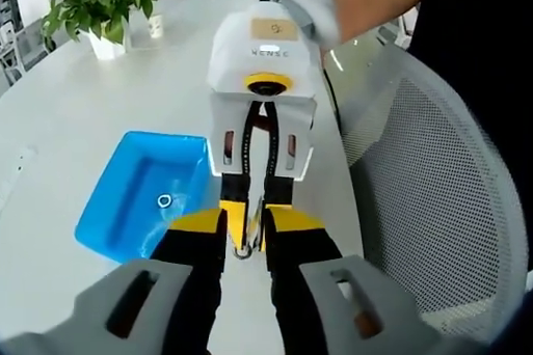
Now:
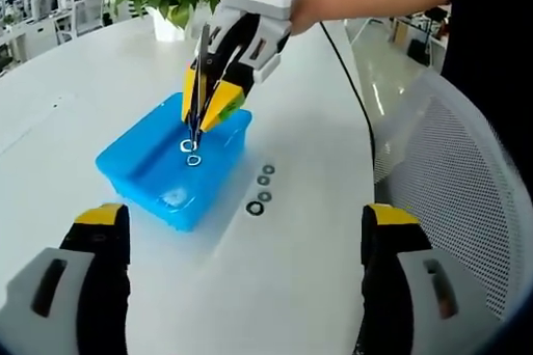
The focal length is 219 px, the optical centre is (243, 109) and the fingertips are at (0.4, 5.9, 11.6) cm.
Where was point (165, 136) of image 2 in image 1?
[129, 183]
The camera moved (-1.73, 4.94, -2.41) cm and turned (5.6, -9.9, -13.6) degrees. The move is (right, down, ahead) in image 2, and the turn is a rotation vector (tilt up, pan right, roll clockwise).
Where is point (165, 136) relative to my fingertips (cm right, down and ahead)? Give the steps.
In image 1: (129, 183)
Lens distortion: too large to triangulate
Depth by eye ≈ 29.6 cm
Right of the camera ≈ -11.0 cm
Down from the camera ≈ 3.8 cm
From the fingertips = (right, down, depth) - fingertips = (-11.0, 3.8, 29.6) - (0.4, 5.9, 11.6) = (-11.4, -2.1, 18.0) cm
Would the fingertips close on that exact spot? no
